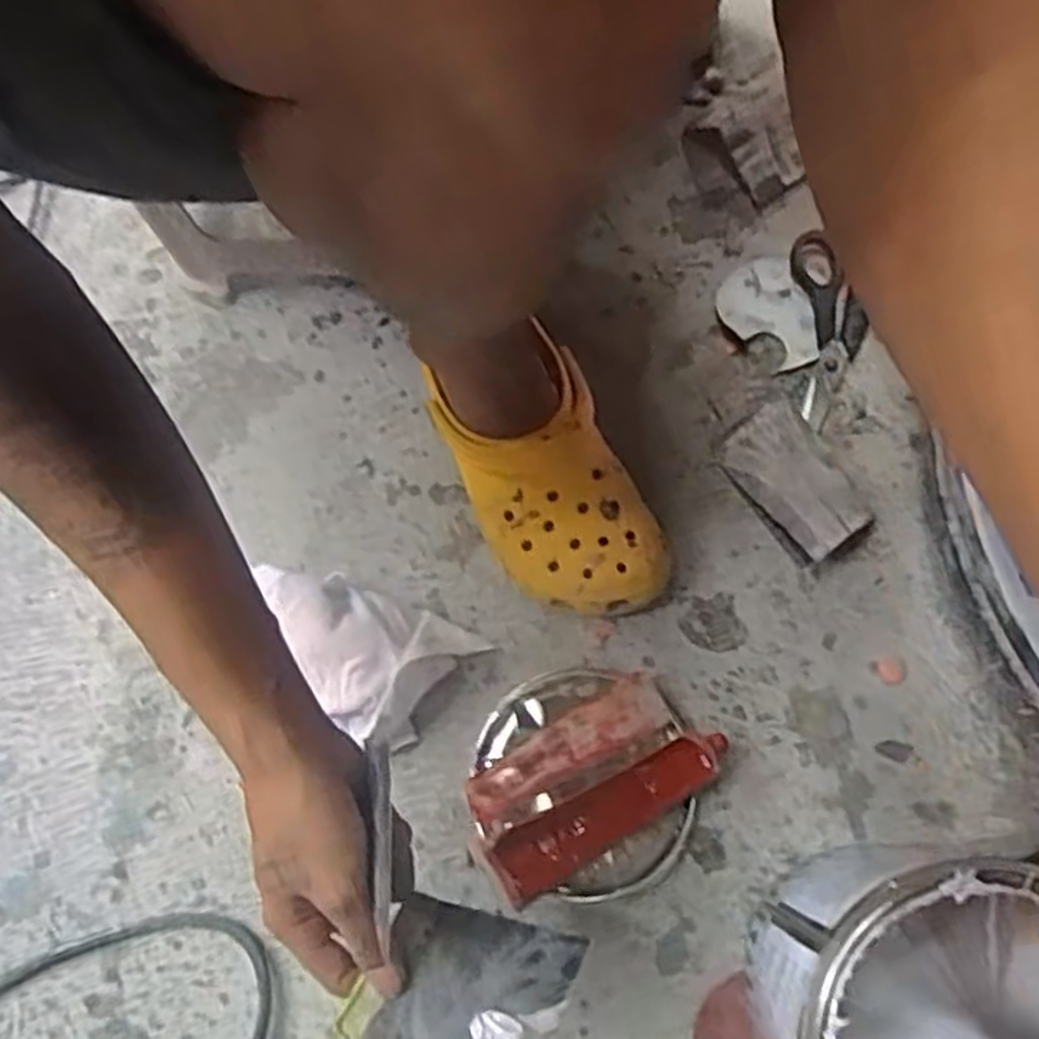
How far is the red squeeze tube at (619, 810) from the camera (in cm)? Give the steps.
Edges: (492, 872), (726, 747)
Physical size ≈ 17.3 cm
Apparent size = √((726 − 492)² + (872 − 747)²) = 265 px
Focal length ≈ 860 px
Depth = focal length × physical size / apparent size = 860 × 17.3 / 265 = 56.1 cm
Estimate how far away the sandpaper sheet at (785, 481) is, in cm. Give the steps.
Edges: (743, 420), (849, 544)
Physical size ≈ 11.7 cm
Apparent size = √((849 − 743)² + (544 − 420)²) = 163 px
Depth = focal length × physical size / apparent size = 860 × 11.7 / 163 = 61.7 cm
